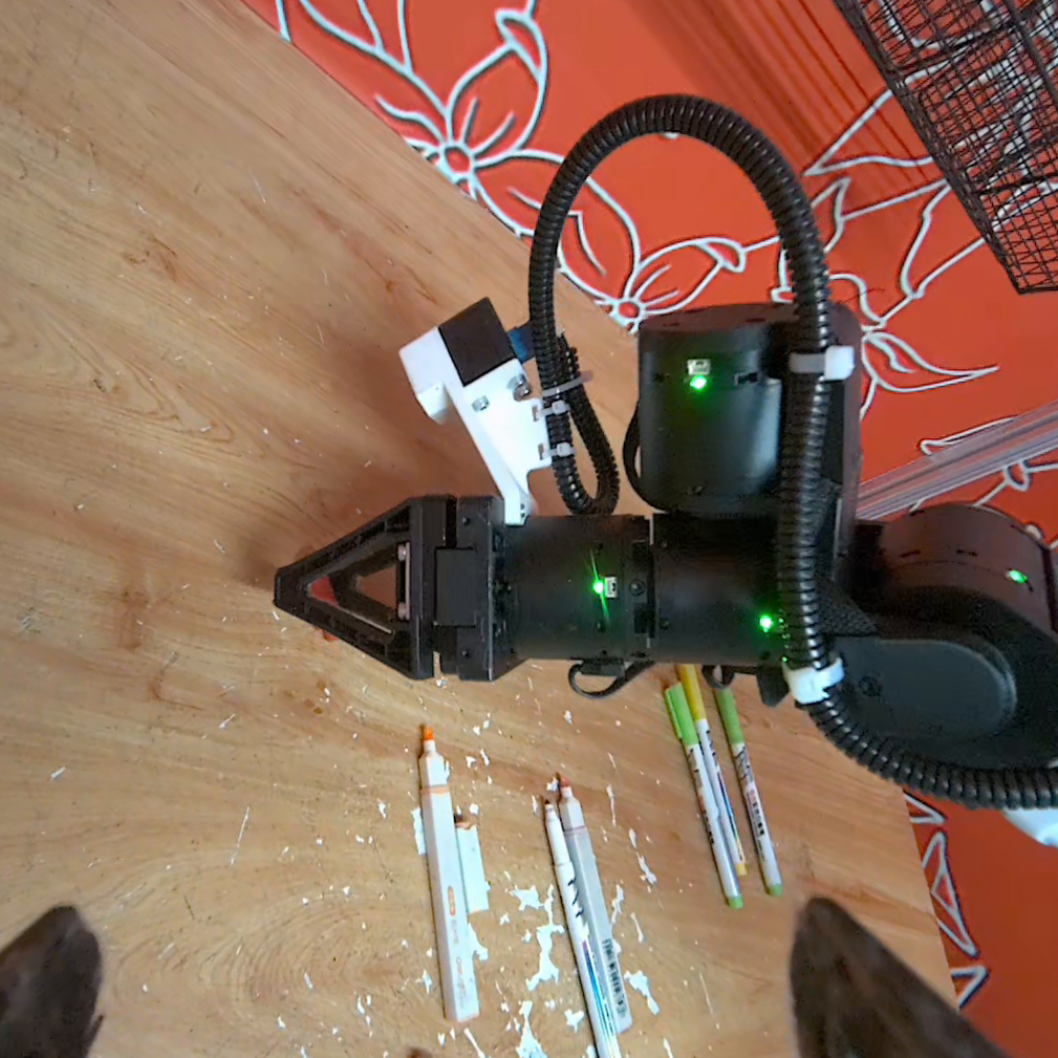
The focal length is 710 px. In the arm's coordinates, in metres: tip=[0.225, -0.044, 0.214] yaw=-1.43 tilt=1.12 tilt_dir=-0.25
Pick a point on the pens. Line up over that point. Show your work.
Pens: pixel (452, 913)
Going straight down, the gripper lands at: (41, 961)
Error right in the image ≈ 0.171 m
Error up in the image ≈ 0.017 m
Image right, in the arm's axes = (cos(yaw), sin(yaw)) = (cos(-1.43), sin(-1.43)) = (0.140, -0.990)
Image up, in the arm's axes = (-sin(yaw), cos(yaw)) = (0.990, 0.140)
Move = error right · image right + error up · image up = 0.171 · (0.140, -0.990) + 0.017 · (0.990, 0.140) = (0.041, -0.167) m
Goal = tip + move = (0.225, -0.044) + (0.041, -0.167) = (0.266, -0.211) m
Length of the move = √(0.041² + (-0.167)²) = 0.172 m
Already lined up (within 0.02 m)? 0.172 ≥ 0.02, so no
